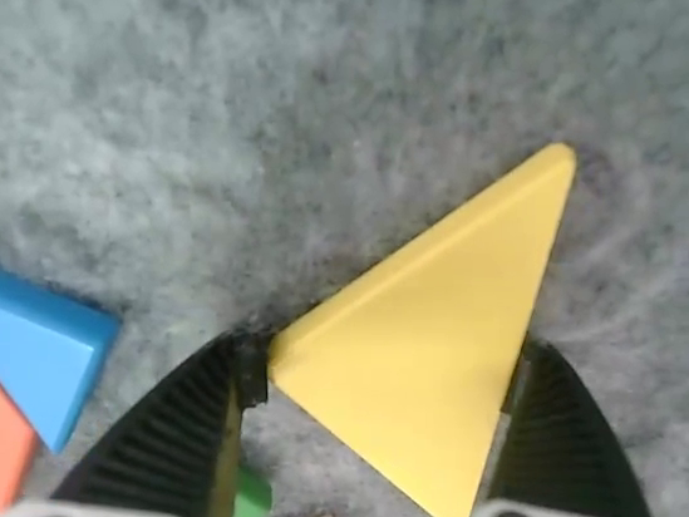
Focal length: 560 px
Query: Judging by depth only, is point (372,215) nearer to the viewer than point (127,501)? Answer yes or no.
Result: No
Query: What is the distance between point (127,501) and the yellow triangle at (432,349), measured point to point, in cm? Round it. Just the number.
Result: 6
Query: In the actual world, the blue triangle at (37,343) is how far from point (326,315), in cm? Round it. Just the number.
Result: 5
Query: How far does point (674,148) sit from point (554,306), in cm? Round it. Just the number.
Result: 4
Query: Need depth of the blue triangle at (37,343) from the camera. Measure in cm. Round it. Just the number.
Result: 11
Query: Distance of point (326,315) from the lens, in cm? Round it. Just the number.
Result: 11
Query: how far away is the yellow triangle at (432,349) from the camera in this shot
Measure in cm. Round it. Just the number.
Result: 11
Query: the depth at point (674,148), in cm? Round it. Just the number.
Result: 10
